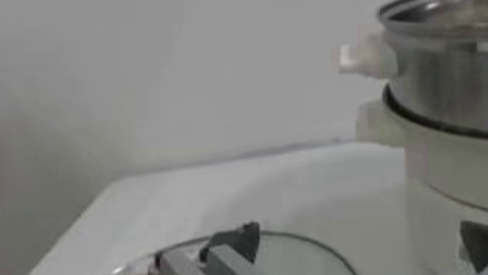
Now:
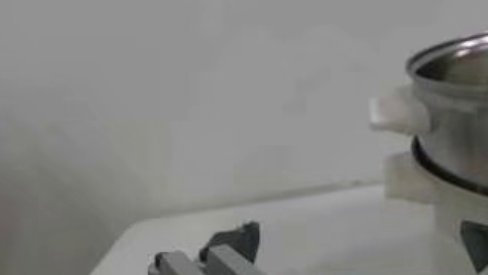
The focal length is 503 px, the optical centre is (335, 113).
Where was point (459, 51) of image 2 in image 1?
[431, 3]
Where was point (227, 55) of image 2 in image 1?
[205, 11]
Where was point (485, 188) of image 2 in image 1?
[452, 126]
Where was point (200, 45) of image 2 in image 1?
[177, 0]
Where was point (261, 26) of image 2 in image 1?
out of view
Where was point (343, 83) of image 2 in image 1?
[322, 40]
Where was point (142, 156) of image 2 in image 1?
[120, 113]
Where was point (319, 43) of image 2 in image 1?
out of view
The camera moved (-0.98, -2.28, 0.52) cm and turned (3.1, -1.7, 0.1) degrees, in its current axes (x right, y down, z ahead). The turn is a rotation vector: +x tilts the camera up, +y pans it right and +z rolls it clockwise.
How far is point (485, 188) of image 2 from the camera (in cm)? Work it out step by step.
Match in image 1: (452, 126)
Lens distortion: small
With the camera's turn undone = (452, 126) rotated by (-3.1, 1.7, -0.1) degrees = (468, 153)
Shift in y = 153 − 188 = -35 px
Pixels from centre = 153 − 113 = 40 px
Depth = (focal length × move down − pixels from centre × move ahead) / shift = (503 × (-2.28) − 40 × 0.52) / (-35) = (-1146.84 − 20.8) / (-35) = -1167.64 / (-35) = 33.4 cm
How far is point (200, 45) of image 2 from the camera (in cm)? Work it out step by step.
Match in image 1: (177, 0)
Lens distortion: small
With the camera's turn undone = (177, 0) rotated by (-3.1, 1.7, -0.1) degrees = (195, 29)
Shift in y = 29 − 45 = -16 px
Pixels from centre = 29 − 113 = -84 px
Depth = (focal length × move down − pixels from centre × move ahead) / shift = (503 × (-2.28) − (-84) × 0.52) / (-16) = (-1146.84 − (-43.68)) / (-16) = -1103.16 / (-16) = 68.9 cm
